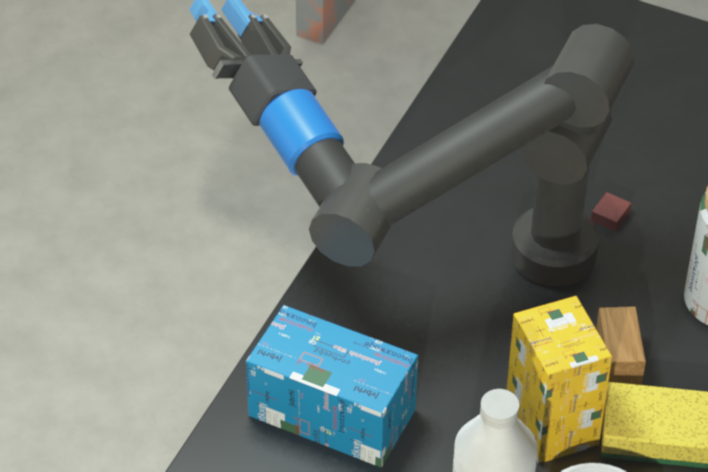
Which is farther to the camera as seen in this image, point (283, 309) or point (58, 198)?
point (58, 198)

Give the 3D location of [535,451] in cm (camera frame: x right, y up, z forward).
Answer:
(14.6, -17.3, 170.9)

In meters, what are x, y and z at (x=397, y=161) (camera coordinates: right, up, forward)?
(0.038, 0.064, 1.844)

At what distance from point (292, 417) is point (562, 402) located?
0.240 meters

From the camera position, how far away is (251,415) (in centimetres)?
189.6

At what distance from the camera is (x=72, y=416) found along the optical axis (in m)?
2.743

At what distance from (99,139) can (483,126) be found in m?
1.346

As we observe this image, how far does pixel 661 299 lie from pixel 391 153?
316mm

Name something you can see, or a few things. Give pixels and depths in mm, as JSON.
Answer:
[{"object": "box", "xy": [559, 377], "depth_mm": 1781}]

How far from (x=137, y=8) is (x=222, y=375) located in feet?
2.445

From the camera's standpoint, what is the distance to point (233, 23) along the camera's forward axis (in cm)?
198.8

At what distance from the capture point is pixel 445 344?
1.956 m

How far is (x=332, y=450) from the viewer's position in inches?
73.72

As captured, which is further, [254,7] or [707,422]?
[254,7]

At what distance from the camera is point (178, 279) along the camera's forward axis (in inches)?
114.37

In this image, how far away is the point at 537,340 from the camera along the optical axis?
179.8cm

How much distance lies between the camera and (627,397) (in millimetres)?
1877
